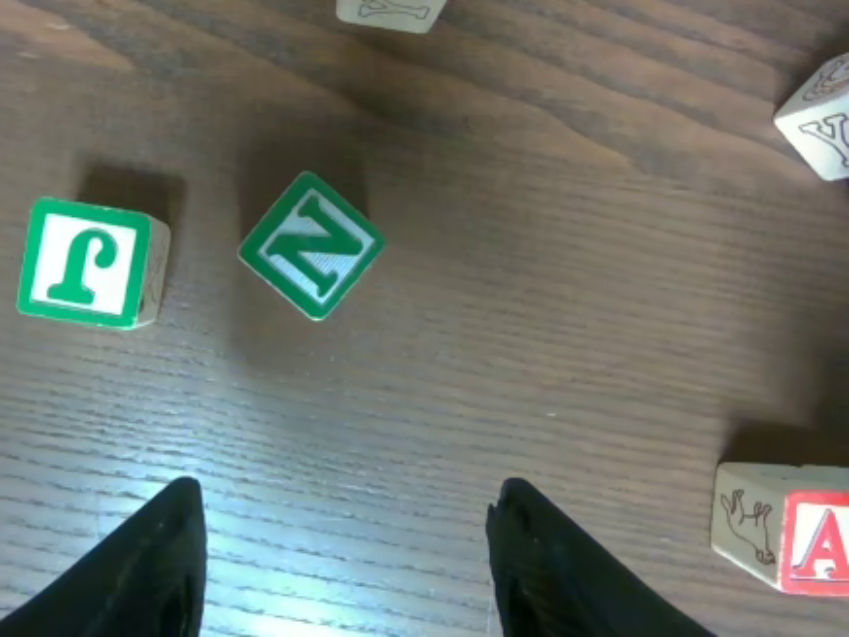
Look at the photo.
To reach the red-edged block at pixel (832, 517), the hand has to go right.
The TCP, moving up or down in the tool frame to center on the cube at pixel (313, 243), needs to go 11 millimeters up.
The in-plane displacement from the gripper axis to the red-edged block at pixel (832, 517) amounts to 143 millimeters right and 66 millimeters down.
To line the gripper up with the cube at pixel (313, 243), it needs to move 7 millimeters left.
